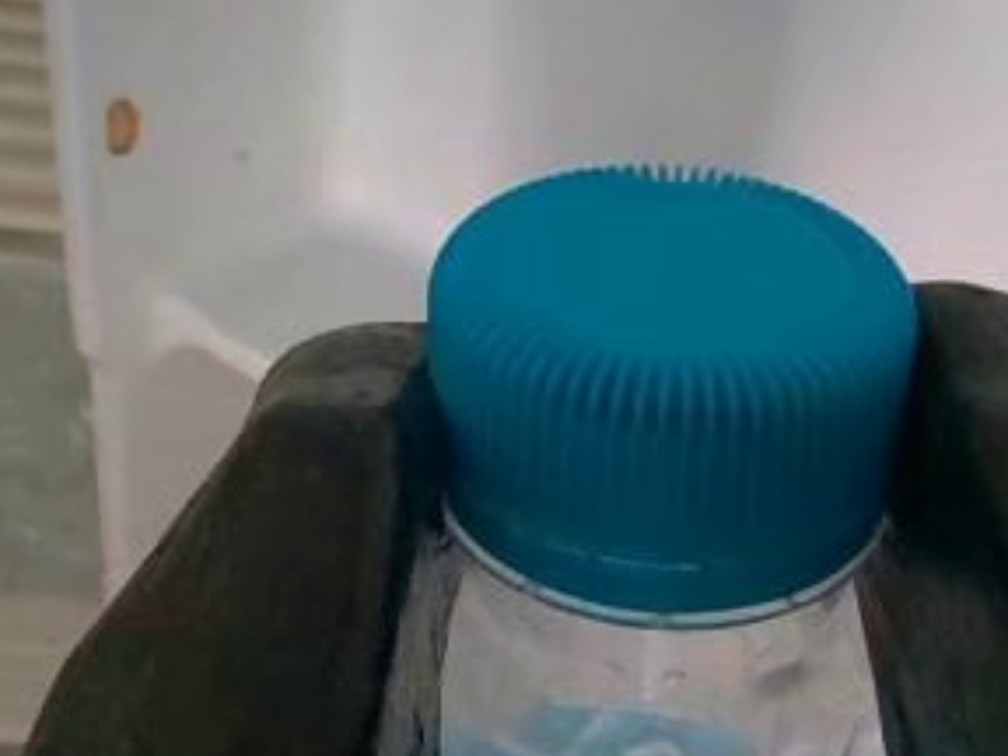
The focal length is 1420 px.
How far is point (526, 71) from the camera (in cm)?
32.8
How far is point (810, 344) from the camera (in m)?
0.078
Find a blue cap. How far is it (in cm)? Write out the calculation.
Location: (666, 348)
Edges: (439, 393), (904, 393)
Span in the image = 904 - 439 = 465 px
Actual span: about 2.6 cm
Distance from the camera = focal length * actual span / span in the image = 1420 * 2.6 / 465 = 7.9 cm
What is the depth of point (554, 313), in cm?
8.1
